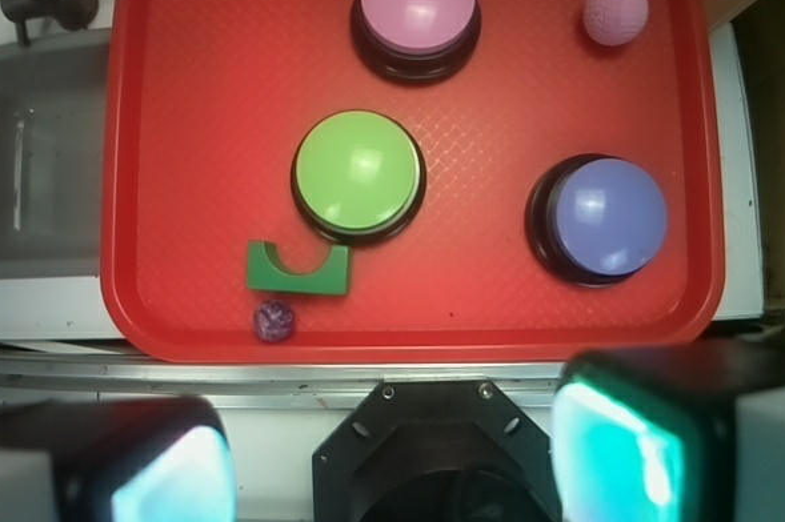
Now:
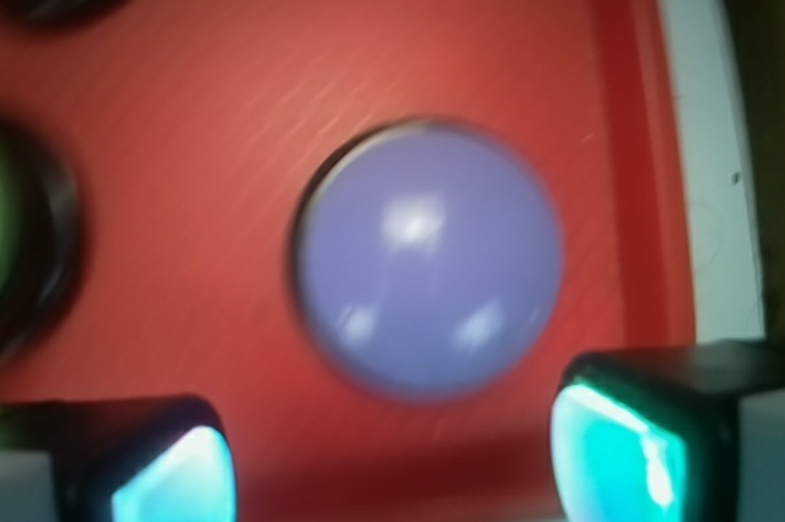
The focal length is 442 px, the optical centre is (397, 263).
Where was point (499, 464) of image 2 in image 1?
[618, 338]
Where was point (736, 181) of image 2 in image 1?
[750, 205]
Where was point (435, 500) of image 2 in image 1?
[584, 352]
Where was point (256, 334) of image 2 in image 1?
[502, 254]
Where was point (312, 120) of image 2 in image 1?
[539, 151]
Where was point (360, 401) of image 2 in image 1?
[550, 295]
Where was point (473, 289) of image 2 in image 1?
[627, 233]
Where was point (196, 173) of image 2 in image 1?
[480, 171]
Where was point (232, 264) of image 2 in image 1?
[493, 217]
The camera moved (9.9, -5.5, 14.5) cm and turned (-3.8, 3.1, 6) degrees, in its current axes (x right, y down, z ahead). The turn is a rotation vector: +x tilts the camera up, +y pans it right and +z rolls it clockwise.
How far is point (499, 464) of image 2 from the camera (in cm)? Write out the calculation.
Match in image 1: (618, 338)
Lens distortion: small
With the camera's turn undone = (618, 338) rotated by (3.8, -3.1, -6) degrees = (592, 285)
Parallax in y = 285 − 464 = -179 px
Pixels from centre = 285 − 263 = 22 px
Depth = (focal length × move down − pixels from centre × move ahead) ÷ parallax = (442 × (-5.5) − 22 × 14.5) ÷ (-179) = (-2431 − 319) ÷ (-179) = -2750 ÷ (-179) = 15.4 cm
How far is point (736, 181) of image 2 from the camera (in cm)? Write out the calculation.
Match in image 1: (750, 205)
Lens distortion: too large to triangulate
Depth ≈ 16.1 cm
